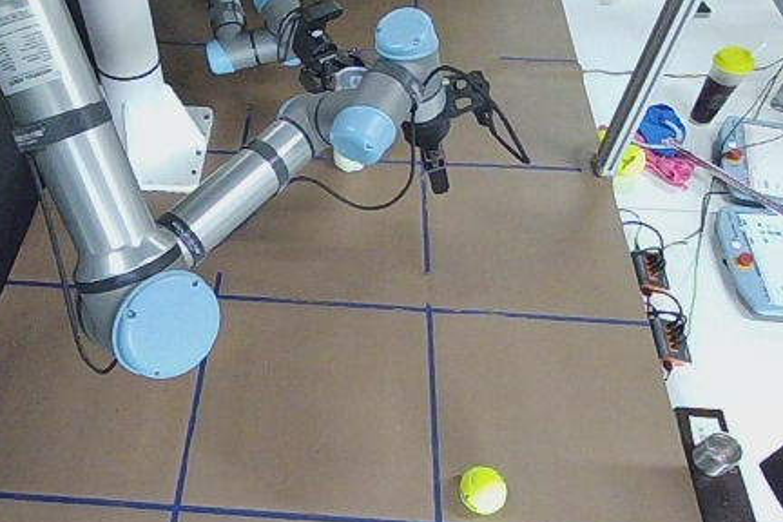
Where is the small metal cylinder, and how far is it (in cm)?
(715, 455), 107.7 cm
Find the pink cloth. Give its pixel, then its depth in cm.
(678, 171), 157.2 cm
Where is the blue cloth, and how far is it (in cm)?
(662, 124), 167.7 cm
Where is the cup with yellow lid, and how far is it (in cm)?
(729, 64), 156.0 cm
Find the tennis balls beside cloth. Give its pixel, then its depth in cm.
(631, 162), 155.1 cm
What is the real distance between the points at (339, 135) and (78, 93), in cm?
34.8
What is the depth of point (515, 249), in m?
1.32
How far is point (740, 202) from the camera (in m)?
1.51
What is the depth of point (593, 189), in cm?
141.2
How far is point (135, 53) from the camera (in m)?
1.24
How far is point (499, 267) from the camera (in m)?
1.30
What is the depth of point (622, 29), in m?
1.94
